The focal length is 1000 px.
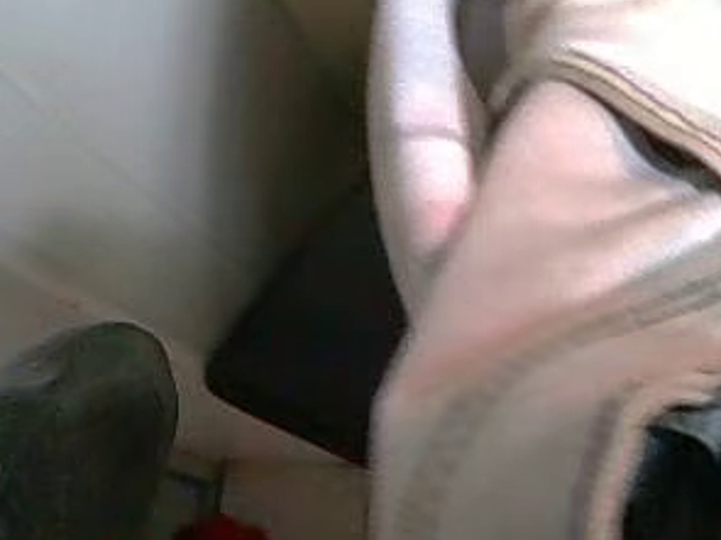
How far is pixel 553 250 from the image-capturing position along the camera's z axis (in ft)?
0.498

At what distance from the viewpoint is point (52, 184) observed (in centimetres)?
34.3

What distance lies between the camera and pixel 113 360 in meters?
0.091

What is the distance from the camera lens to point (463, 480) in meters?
0.119

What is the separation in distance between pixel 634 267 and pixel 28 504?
0.099 meters

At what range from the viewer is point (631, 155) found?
0.554 feet

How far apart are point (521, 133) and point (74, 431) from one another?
113 millimetres

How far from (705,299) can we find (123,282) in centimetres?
30.2

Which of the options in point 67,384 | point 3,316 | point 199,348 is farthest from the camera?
point 199,348

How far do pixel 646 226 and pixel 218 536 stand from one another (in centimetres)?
73.4

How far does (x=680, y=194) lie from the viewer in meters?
0.159

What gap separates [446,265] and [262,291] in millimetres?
342

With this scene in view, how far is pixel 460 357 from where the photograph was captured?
143 millimetres

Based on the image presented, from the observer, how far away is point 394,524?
5.43 inches

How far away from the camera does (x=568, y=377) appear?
4.47 inches

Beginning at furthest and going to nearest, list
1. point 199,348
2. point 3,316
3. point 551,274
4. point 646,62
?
point 199,348, point 3,316, point 646,62, point 551,274

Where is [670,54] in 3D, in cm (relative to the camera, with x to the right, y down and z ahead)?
(6.0, -4.1, 18.8)

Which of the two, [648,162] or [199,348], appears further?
[199,348]

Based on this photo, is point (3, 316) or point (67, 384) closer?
point (67, 384)

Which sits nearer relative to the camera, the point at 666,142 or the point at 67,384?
the point at 67,384

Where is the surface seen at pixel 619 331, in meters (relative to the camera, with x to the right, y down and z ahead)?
(0.034, 0.008, 0.130)

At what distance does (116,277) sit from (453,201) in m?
0.255

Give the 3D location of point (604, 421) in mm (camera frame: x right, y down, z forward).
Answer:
(24, 15, 97)
